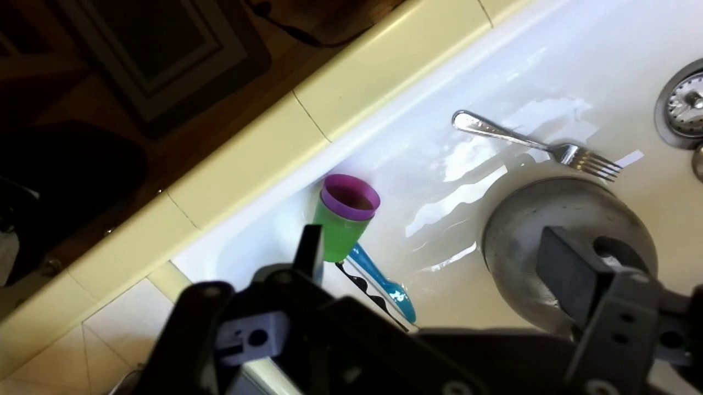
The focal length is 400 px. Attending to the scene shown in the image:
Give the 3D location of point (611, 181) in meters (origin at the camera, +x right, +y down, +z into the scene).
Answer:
(0.330, -0.022, 0.518)

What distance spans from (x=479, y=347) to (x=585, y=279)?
0.194ft

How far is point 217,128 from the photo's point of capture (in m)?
1.36

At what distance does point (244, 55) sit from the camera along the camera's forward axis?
125.2cm

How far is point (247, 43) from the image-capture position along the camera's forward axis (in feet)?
4.07

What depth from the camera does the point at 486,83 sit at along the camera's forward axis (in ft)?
1.58

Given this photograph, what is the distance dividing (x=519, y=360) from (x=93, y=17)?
1.55m

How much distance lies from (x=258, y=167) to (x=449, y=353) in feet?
0.99

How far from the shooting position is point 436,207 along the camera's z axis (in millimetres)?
555

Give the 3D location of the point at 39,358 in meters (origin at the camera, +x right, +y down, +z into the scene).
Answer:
(-0.376, 0.191, 0.482)

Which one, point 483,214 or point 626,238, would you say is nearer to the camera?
point 626,238

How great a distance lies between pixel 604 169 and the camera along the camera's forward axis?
0.51 meters

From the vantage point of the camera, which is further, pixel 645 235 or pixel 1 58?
pixel 1 58

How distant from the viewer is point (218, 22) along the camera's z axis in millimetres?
1223

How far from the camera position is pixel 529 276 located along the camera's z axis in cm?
46.4

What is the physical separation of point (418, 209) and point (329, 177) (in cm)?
13.1

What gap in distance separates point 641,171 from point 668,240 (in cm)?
11.2

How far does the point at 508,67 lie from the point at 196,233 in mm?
394

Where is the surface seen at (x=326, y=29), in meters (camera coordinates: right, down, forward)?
(-0.085, -0.512, 1.213)

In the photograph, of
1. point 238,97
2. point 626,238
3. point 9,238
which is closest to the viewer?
point 626,238

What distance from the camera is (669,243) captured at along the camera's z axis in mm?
544

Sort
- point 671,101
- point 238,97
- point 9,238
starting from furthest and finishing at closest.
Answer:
point 238,97
point 9,238
point 671,101

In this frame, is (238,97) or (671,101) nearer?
(671,101)
